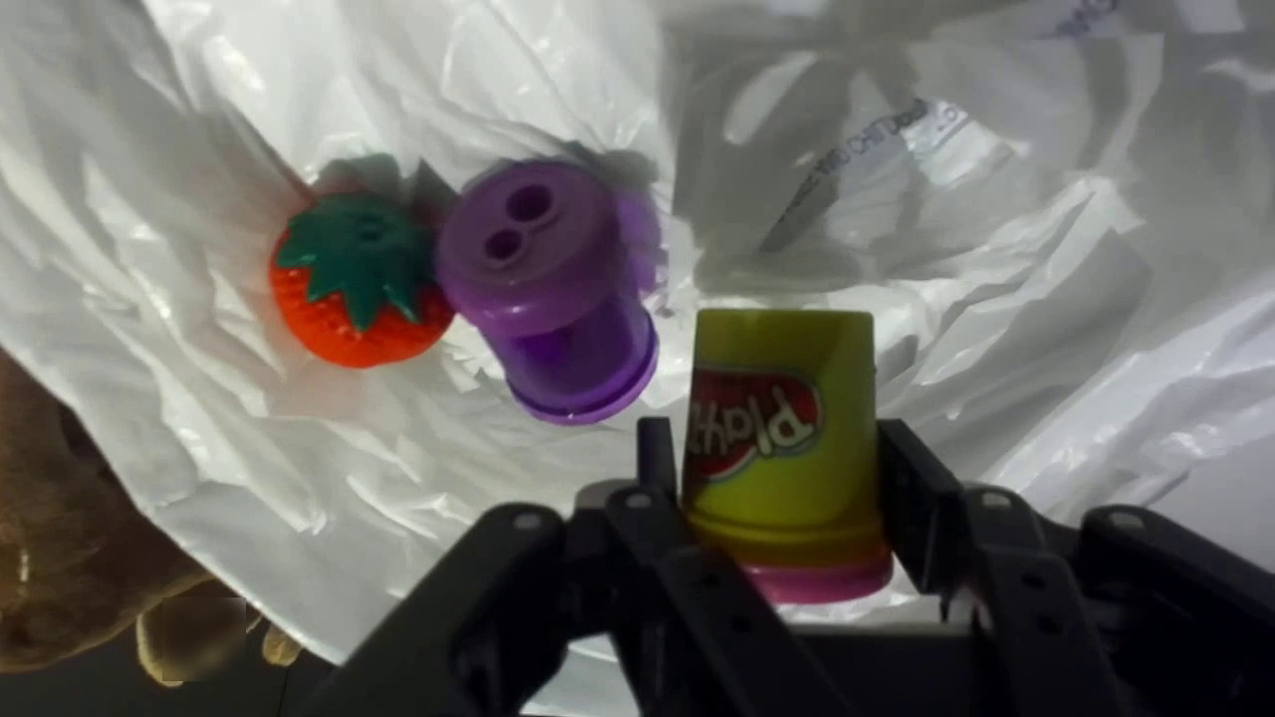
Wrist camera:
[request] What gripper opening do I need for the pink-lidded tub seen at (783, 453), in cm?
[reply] Looks like 3.7 cm.
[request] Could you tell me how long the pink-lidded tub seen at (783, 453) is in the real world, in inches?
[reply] Best guess, 2.2 in.
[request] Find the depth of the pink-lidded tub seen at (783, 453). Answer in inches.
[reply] The camera is 5.4 in from the pink-lidded tub seen at (783, 453).
